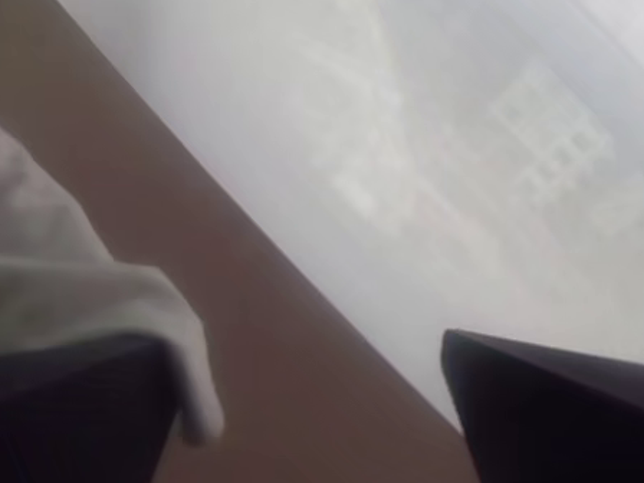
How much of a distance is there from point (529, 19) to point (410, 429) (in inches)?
13.58

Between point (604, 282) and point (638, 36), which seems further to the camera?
point (604, 282)

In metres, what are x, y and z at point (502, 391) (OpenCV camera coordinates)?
(0.035, 0.030, 0.089)

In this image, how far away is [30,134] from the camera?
30.7 cm

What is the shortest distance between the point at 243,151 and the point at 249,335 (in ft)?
1.309

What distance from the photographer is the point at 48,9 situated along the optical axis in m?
0.369

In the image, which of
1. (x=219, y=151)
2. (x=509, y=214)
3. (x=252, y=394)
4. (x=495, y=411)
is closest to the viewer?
(x=495, y=411)

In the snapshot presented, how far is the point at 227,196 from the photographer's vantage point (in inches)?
13.96

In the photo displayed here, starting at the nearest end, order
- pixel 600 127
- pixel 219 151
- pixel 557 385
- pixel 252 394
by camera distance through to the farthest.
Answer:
pixel 557 385 < pixel 252 394 < pixel 600 127 < pixel 219 151

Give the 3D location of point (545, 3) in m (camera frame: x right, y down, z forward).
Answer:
(0.190, -0.199, 0.353)

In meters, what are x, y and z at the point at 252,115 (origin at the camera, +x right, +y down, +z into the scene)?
(-0.090, -0.162, 0.621)

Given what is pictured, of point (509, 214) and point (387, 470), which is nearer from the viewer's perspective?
point (387, 470)

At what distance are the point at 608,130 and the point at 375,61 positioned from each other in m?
0.243

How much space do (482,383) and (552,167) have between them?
384 millimetres

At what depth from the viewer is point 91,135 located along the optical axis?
0.329 metres

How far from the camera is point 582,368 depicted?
69 millimetres

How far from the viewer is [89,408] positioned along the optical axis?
7.0 cm

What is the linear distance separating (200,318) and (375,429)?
0.136 metres

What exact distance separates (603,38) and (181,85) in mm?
559

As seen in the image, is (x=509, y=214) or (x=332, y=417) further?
(x=509, y=214)

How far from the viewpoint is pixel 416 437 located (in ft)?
1.055

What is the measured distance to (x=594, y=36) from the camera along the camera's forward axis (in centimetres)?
34.1

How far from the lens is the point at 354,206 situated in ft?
1.933
